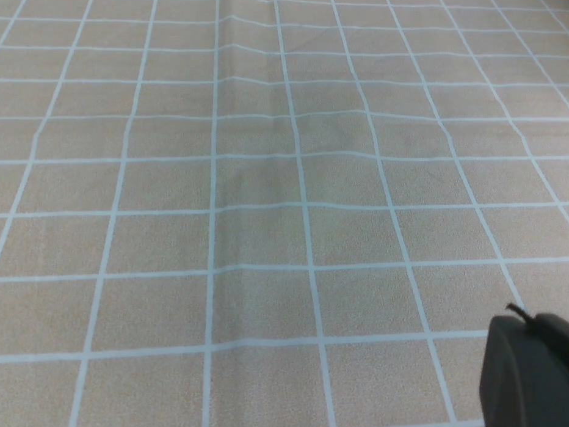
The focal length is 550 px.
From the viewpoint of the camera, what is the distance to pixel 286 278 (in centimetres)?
27.2

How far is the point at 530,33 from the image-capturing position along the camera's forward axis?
0.486m

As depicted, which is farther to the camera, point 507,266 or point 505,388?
point 507,266

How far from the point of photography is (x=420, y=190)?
32.4 centimetres

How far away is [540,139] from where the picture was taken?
370 mm

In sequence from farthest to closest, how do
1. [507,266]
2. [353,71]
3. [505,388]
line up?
[353,71]
[507,266]
[505,388]

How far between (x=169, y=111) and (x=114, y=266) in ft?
0.429

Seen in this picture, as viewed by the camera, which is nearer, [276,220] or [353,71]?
[276,220]

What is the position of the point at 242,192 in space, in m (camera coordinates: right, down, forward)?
(-0.024, -0.012, 0.313)

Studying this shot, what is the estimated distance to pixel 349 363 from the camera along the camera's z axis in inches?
9.46

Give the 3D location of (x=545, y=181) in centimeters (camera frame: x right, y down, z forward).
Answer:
(16.3, -2.0, 33.9)

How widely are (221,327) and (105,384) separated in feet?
0.173

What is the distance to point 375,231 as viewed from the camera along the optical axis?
0.298 m

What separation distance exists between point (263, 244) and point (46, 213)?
114 mm

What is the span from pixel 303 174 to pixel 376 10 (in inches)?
9.54

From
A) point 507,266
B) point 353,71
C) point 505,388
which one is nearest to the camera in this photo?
point 505,388

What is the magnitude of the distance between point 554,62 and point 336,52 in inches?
7.21

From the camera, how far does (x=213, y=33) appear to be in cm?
44.2

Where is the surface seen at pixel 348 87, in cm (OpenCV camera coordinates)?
(4.7, -9.2, 40.1)

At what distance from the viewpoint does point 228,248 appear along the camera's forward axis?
28.3 cm

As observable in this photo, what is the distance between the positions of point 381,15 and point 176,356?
0.371 meters

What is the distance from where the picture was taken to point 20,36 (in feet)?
1.369

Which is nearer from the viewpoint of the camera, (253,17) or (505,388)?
(505,388)
